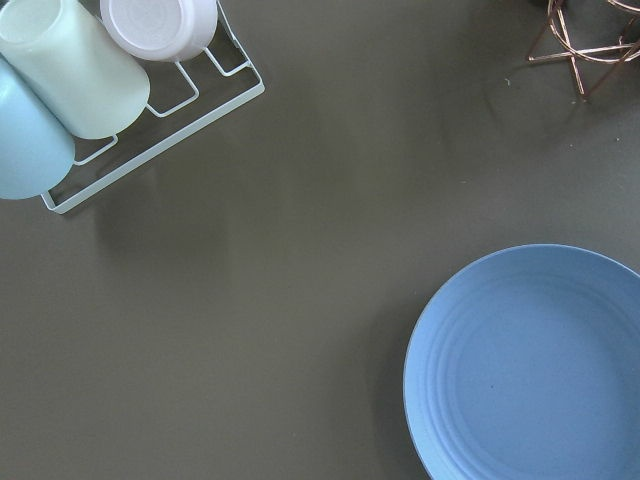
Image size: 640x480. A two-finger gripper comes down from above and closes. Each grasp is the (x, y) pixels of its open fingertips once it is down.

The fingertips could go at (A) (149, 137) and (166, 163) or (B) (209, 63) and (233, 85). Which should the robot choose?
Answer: A

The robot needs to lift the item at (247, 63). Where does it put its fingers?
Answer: [[172, 130], [188, 143]]

